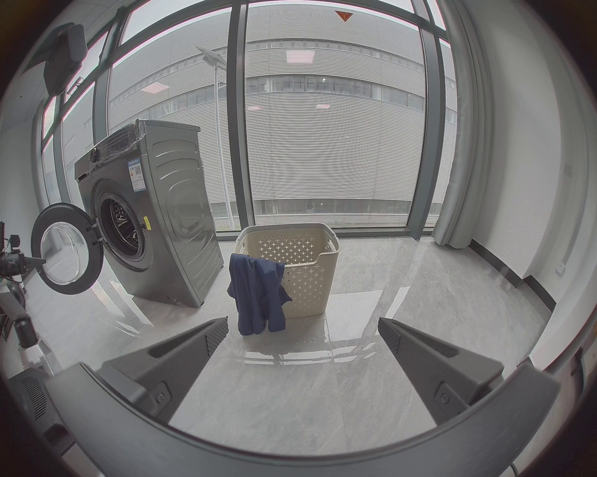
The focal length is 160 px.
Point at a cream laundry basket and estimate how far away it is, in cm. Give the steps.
Pixel: (307, 247)
Endpoints: (286, 224), (291, 317)
Size in the image = √((291 − 286)² + (317 − 224)²) = 93 px
True size ≈ 41.6 cm
Depth = focal length × true size ÷ size in the image = 160 × 41.6 ÷ 93 = 71.6 cm
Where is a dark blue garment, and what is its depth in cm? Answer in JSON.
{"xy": [256, 287], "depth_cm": 50.8}
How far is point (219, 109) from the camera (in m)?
0.879
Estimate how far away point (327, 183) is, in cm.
121.2
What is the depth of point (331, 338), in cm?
59.1
